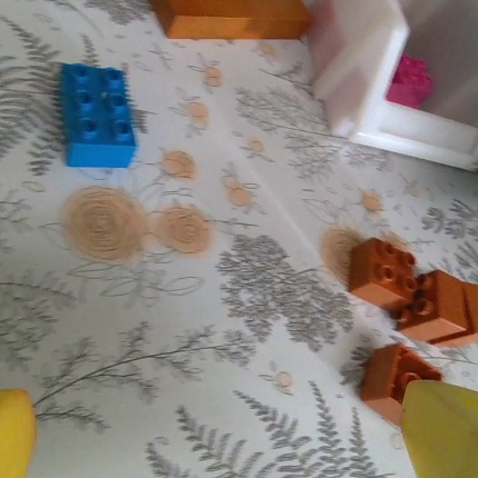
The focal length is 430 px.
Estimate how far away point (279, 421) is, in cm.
20.5
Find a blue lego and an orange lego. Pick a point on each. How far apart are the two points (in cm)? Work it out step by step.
Blue lego: pixel (100, 139), depth ≈ 20.2 cm
Orange lego: pixel (395, 365), depth ≈ 21.5 cm
Gap in the image plane ≈ 18.1 cm
Depth gap = 21.5 − 20.2 = 1.3 cm
Distance = √(gap in the image plane² + depth gap²) = √(18.1² + 1.3²) = 18.1 cm
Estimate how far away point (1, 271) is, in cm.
18.1
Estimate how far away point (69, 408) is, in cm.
17.1
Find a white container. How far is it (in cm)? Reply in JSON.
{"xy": [369, 22], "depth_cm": 26.5}
